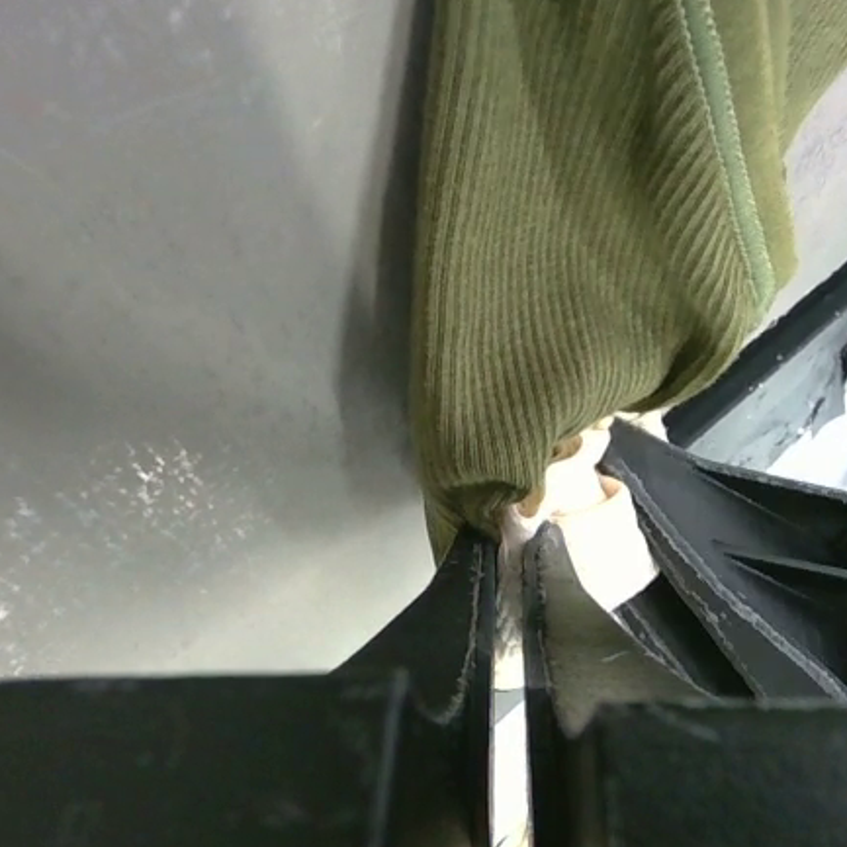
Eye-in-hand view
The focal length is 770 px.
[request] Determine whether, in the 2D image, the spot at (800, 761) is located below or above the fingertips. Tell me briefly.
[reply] In the 2D image, the spot at (800, 761) is below the fingertips.
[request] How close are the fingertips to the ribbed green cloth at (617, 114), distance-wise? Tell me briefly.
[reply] About 7.9 centimetres.
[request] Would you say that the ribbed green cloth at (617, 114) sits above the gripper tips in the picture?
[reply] Yes.
